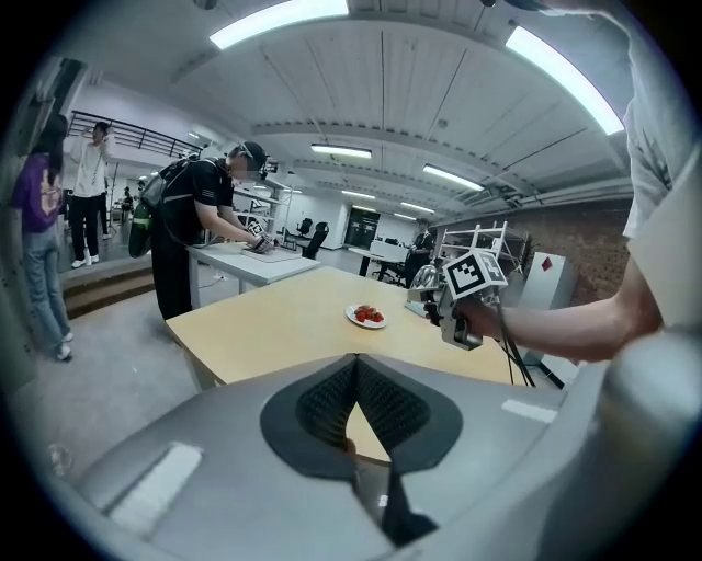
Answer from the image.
- the spot at (403, 174) depth estimate (centimetres): 383
- more distant of the spot at (383, 178) / the spot at (358, 348): spot at (383, 178)
- the spot at (263, 369) to the spot at (403, 174) dist (centimetres): 478
- sensor-to-spot at (263, 369) distance (centimetres): 27
